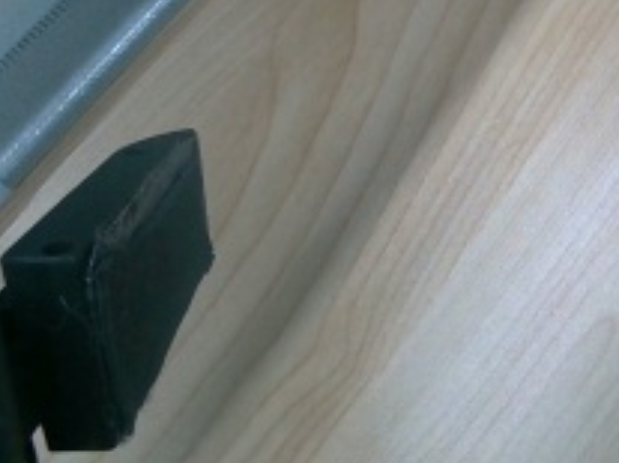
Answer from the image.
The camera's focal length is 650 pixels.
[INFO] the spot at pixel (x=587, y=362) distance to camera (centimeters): 18.5
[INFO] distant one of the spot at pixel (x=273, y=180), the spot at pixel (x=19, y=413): spot at pixel (x=273, y=180)
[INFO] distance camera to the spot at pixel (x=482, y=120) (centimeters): 19.5
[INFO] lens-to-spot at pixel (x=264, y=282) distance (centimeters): 18.6
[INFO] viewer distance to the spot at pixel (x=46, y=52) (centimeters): 19.4
